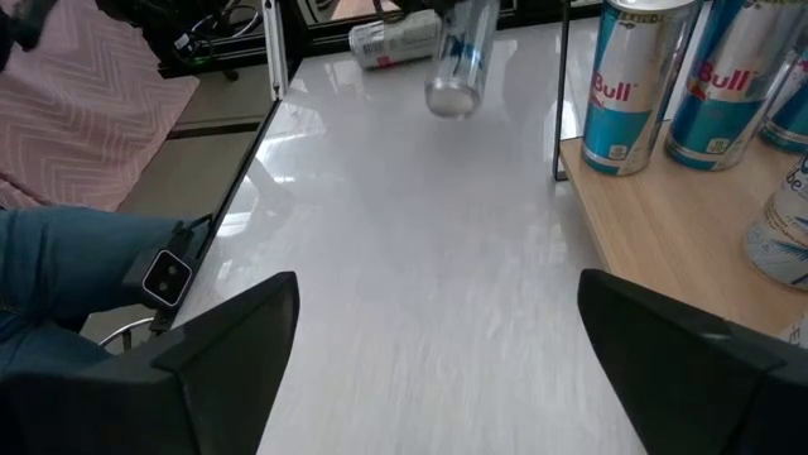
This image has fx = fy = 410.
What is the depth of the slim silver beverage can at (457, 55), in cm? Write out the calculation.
Real size ≈ 5.2 cm
Edge pixels: (438, 52), (489, 62)
Apparent size = sqrt((489 - 438)^2 + (62 - 52)^2) = 52 px
Distance = focal length * real size / apparent size = 410 * 5.2 / 52 = 41.0 cm
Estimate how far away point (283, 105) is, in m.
0.59
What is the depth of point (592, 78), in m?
0.29
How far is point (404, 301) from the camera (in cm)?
35.5
